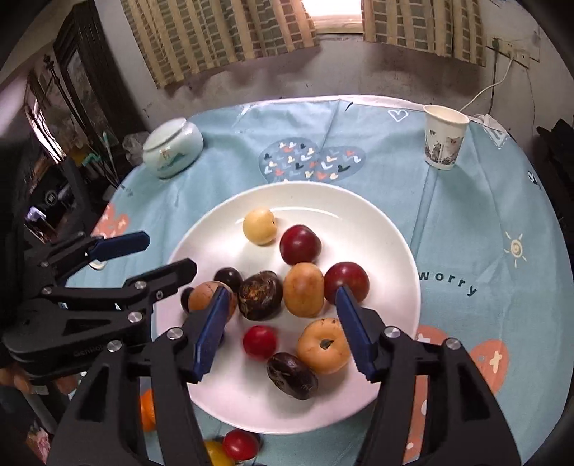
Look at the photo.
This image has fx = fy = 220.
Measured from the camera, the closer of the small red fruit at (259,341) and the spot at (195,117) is the small red fruit at (259,341).
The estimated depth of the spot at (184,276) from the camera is 13 centimetres.
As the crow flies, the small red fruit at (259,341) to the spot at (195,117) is 65 centimetres.
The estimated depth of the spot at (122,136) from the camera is 109 centimetres.
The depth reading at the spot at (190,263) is 14 centimetres.
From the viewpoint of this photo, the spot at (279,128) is 39 centimetres away.
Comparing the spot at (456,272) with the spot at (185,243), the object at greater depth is the spot at (185,243).
